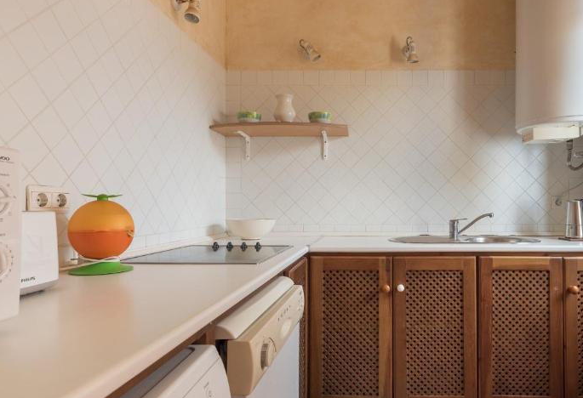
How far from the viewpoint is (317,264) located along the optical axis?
2.37 metres

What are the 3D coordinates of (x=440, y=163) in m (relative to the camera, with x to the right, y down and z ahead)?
(0.87, -0.21, 3.02)

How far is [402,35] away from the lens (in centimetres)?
303

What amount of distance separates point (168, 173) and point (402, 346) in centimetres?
129

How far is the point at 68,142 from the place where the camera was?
4.78 ft

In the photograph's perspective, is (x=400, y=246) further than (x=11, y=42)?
Yes

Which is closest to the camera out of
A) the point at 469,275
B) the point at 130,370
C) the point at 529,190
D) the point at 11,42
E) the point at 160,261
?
the point at 130,370

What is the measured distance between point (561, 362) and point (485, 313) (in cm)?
39

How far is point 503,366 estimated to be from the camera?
2379 mm

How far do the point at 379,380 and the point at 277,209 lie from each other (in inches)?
44.4

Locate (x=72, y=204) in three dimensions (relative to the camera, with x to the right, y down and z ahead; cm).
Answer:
(-63, 1, 148)

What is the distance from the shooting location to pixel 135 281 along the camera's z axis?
47.9 inches

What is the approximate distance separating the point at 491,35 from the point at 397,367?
1972 mm

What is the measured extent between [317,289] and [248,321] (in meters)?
1.31

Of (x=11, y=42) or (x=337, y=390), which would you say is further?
(x=337, y=390)

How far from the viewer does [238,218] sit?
304 cm

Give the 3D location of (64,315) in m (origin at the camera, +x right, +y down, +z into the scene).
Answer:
(-0.37, 0.19, 0.85)

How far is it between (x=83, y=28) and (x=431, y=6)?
7.19ft

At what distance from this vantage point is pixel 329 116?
284 cm

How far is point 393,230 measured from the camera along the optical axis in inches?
119

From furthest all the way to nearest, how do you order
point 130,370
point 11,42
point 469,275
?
point 469,275
point 11,42
point 130,370

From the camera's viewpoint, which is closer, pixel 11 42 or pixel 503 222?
pixel 11 42

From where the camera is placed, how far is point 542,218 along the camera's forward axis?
9.84 feet
